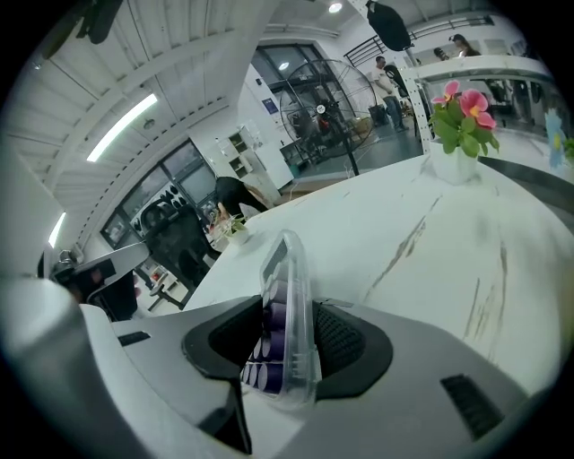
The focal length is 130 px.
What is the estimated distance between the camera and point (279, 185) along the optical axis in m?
2.955

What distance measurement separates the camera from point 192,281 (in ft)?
2.539

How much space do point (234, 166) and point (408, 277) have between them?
122.10 inches

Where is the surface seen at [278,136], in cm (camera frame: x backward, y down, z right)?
(-302.0, -238.5, -25.5)

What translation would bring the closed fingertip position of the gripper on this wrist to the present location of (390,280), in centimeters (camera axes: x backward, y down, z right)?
(-0.5, -0.3, 10.9)

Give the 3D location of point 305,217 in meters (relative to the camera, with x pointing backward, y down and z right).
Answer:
(-0.293, -0.029, 0.037)

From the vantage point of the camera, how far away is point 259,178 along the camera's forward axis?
110.55 inches

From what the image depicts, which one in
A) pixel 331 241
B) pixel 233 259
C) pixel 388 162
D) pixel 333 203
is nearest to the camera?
pixel 331 241

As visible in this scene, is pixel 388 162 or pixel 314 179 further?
pixel 314 179

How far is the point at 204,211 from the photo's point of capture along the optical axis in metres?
3.005

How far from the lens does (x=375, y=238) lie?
15.8 cm

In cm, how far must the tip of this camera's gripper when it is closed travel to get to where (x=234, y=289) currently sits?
16.5

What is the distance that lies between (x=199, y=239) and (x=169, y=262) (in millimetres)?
304

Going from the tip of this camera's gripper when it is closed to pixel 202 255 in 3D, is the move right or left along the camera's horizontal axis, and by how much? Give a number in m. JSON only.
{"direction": "left", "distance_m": 0.620}

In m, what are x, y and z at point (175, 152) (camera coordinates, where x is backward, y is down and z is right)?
(-2.351, -1.826, -2.656)

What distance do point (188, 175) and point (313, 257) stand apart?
368.5 cm

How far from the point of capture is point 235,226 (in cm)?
32.7

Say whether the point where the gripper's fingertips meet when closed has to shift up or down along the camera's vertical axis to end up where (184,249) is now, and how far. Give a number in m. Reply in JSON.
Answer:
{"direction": "down", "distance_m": 0.077}

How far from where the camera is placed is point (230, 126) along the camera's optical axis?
253.5 centimetres

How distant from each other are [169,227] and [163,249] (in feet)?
0.469

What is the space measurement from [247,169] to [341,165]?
1869 millimetres

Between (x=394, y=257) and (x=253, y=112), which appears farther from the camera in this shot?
(x=253, y=112)

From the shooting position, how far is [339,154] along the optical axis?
1.021 m

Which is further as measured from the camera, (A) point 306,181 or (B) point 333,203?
(A) point 306,181

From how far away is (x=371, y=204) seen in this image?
20.9 centimetres

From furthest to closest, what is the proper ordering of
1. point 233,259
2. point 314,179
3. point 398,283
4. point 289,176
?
1. point 289,176
2. point 314,179
3. point 233,259
4. point 398,283

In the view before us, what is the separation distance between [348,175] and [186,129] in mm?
3375
